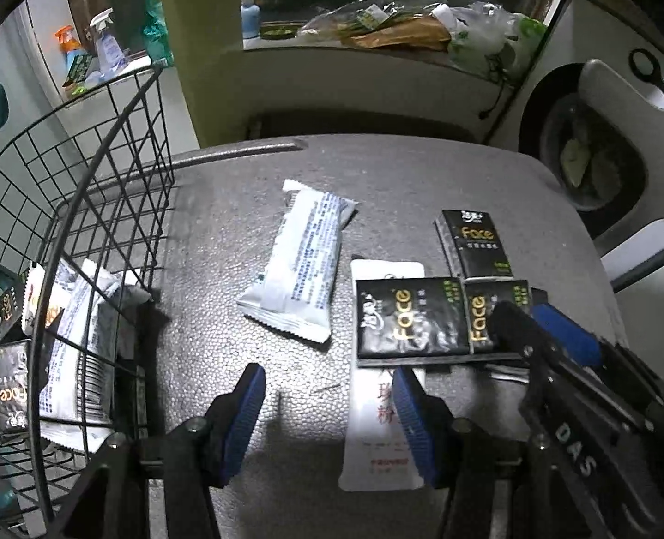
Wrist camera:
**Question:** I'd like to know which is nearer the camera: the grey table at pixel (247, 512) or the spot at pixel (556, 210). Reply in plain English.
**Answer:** Looks like the grey table at pixel (247, 512).

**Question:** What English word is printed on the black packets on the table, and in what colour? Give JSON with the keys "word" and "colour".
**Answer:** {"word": "Face", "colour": "yellow"}

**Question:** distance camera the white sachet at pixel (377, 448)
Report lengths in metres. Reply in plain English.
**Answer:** It's about 0.142 meters away.

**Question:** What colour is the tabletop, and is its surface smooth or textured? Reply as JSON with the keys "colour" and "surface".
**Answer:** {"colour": "grey", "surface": "textured"}

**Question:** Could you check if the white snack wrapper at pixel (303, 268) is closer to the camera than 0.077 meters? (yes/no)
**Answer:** no

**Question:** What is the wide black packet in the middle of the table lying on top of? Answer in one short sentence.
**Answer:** It is lying across a long, flat white packet.

